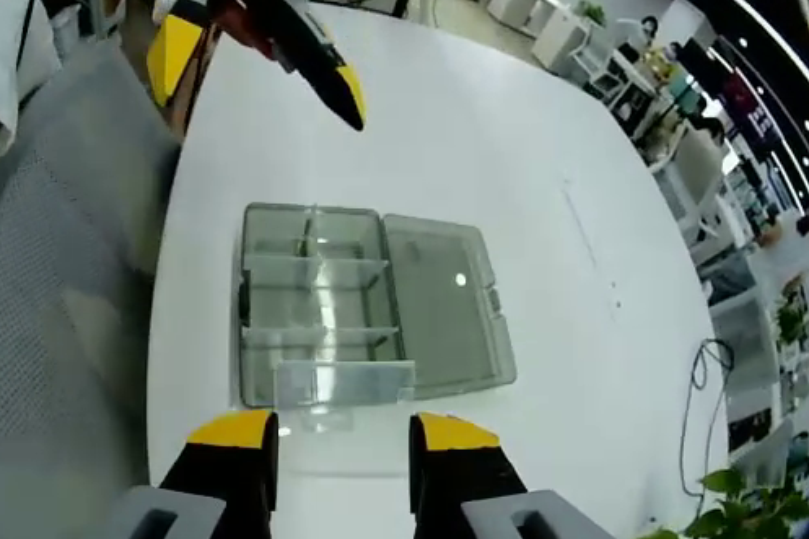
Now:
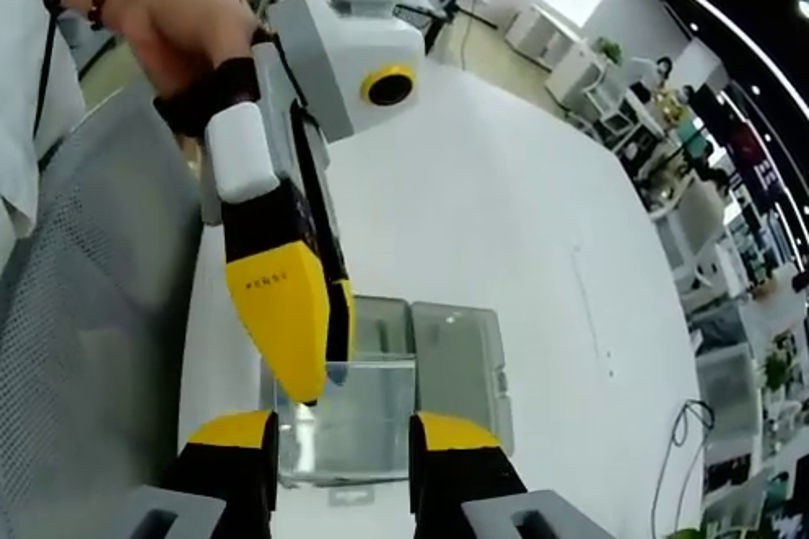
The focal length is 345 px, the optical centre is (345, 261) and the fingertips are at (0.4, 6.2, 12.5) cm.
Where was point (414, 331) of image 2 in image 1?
[388, 242]
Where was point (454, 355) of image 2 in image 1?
[437, 272]
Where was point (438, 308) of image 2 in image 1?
[415, 222]
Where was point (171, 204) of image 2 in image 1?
[146, 148]
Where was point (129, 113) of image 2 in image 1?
[102, 63]
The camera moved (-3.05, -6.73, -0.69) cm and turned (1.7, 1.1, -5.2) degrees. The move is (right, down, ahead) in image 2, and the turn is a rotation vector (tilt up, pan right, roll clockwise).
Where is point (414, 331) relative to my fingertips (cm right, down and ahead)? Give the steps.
Same point in image 1: (388, 242)
Lens distortion: small
Without the rotation = (388, 242) rotated by (-1.7, -1.1, 5.2) degrees = (382, 256)
Disparity in y = 256 - 331 = -75 px
Pixels from centre = 256 - 261 = -5 px
Depth = (focal length * move down - pixels from centre * move ahead) / disparity = (345 * (-6.73) - (-5) * (-0.69)) / (-75) = (-2321.85 - 3.45) / (-75) = -2325.3 / (-75) = 31.0 cm
Right of the camera: about 6.4 cm
Down from the camera: about 6.5 cm
Offset = (right, down, depth) - fingertips = (6.4, 6.5, 31.0) - (0.4, 6.2, 12.5) = (6.0, 0.3, 18.5) cm
Between the fingers? no
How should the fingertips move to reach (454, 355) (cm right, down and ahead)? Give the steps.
Same point in image 1: (437, 272)
Lens distortion: too large to triangulate
Depth: about 32.5 cm
Right of the camera: about 11.0 cm
Down from the camera: about 9.5 cm
Offset = (right, down, depth) - fingertips = (11.0, 9.5, 32.5) - (0.4, 6.2, 12.5) = (10.6, 3.3, 20.0) cm
Between the fingers? no
